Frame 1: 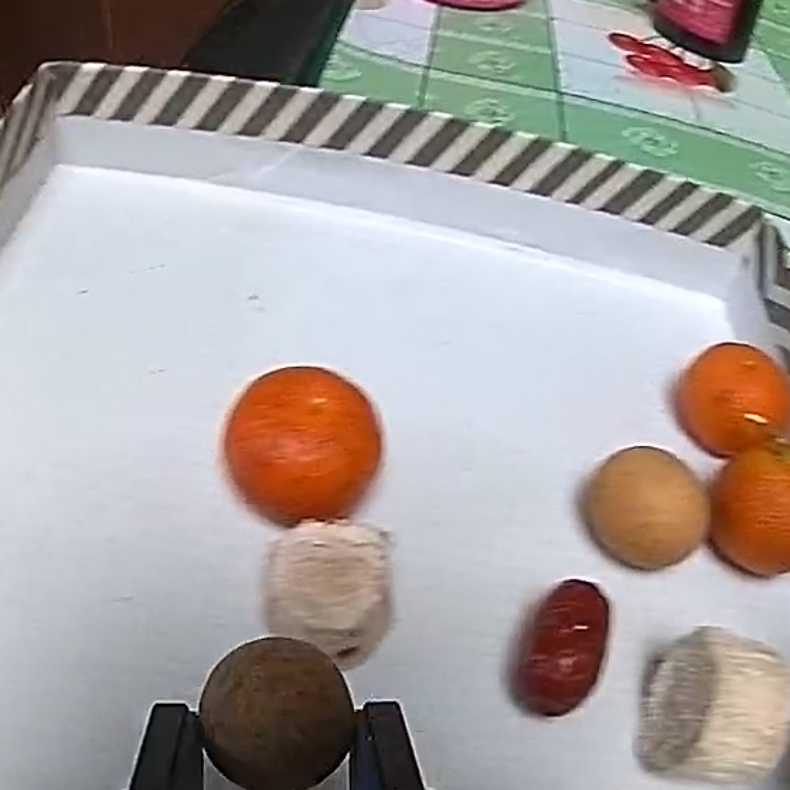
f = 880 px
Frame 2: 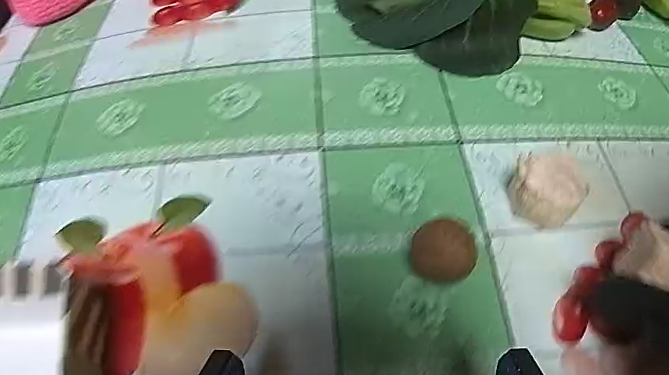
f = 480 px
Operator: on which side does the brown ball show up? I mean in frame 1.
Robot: left
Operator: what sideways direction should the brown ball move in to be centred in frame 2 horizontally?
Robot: left
